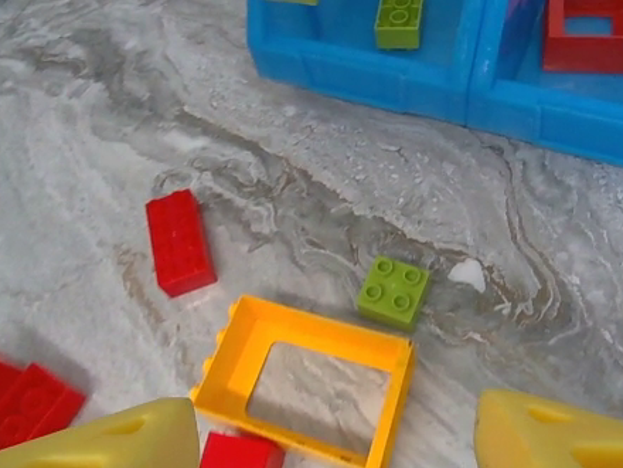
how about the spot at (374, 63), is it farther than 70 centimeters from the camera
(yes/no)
No.
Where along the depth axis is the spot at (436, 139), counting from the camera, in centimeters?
36.7 centimeters.
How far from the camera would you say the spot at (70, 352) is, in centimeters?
34.3 centimeters.
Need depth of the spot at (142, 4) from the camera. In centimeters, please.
50.5 centimeters.
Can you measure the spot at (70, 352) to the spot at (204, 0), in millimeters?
323 millimeters.
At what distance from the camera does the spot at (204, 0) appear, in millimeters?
491 millimeters.
